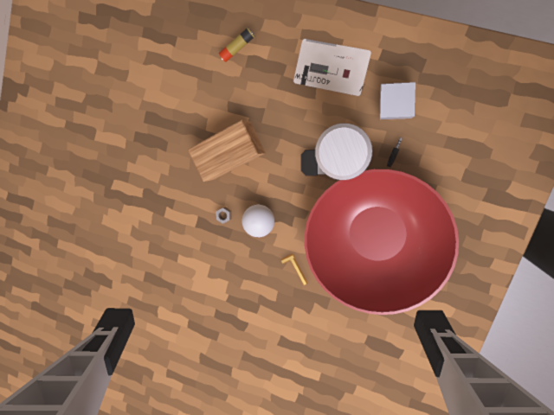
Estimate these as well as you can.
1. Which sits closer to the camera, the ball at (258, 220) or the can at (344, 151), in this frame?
The can
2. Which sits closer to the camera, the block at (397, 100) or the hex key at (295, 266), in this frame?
The block
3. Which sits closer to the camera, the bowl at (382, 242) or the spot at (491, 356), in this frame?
The bowl at (382, 242)
